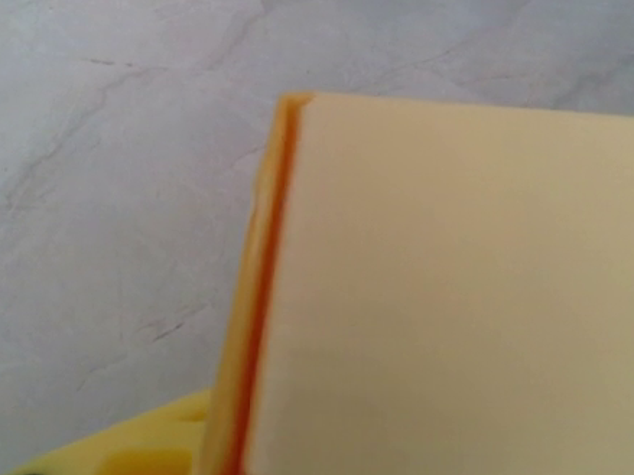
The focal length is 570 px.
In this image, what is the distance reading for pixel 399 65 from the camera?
0.20 metres

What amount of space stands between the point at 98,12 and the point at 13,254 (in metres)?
0.12

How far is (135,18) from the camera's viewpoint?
221 mm

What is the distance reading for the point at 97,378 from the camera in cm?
14.6

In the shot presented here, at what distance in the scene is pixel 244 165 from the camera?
182mm

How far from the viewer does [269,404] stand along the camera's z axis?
0.05 meters

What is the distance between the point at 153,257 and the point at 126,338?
2.5 cm

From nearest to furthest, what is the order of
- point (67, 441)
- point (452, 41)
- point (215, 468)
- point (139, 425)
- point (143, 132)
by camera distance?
point (215, 468)
point (139, 425)
point (67, 441)
point (143, 132)
point (452, 41)

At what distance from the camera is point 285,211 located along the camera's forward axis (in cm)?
5.5

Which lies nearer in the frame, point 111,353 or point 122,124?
point 111,353

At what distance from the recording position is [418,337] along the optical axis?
5.2 centimetres

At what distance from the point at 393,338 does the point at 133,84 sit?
0.18 metres

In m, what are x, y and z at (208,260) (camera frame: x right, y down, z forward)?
(-0.032, 0.007, 0.165)

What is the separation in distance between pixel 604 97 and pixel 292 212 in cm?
18.0

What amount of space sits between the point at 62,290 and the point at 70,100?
78 mm

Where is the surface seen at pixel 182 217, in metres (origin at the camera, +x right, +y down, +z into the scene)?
(-0.041, -0.006, 0.172)

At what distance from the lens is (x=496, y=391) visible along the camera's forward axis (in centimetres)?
5.1

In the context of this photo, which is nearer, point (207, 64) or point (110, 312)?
point (110, 312)

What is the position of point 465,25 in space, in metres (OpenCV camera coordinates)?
(0.057, -0.081, 0.217)

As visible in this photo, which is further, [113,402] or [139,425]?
[113,402]

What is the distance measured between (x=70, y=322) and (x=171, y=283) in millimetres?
30

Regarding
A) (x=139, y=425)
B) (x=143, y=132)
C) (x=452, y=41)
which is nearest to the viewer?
(x=139, y=425)

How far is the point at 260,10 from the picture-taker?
0.22m
